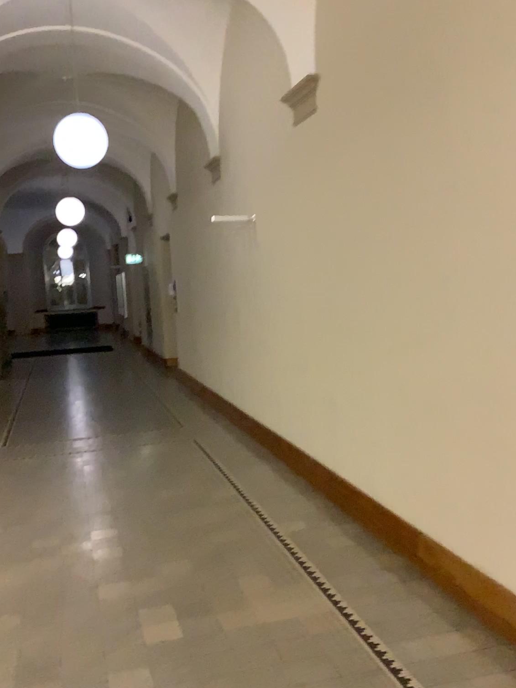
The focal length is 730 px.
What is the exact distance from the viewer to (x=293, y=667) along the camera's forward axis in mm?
3319

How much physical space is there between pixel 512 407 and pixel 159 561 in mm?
2426

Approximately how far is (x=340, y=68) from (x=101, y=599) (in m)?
3.67

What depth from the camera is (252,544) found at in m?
4.82

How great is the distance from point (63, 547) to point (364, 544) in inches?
79.8

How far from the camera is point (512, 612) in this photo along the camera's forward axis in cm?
341

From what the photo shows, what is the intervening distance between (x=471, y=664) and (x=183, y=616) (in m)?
1.48

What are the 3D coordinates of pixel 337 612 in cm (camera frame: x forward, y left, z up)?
(381, -42, -141)

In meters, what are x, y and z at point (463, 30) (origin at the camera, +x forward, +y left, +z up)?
(3.52, -1.00, 1.51)

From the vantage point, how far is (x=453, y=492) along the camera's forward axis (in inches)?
155

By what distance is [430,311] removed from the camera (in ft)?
13.3

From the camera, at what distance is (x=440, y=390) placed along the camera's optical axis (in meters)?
4.02

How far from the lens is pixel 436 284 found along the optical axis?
3966 mm

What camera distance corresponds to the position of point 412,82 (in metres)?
4.04

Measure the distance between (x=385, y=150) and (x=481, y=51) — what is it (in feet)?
3.49

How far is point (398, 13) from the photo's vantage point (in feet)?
13.6

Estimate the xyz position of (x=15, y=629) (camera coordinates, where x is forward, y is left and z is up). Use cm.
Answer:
(379, 127, -150)
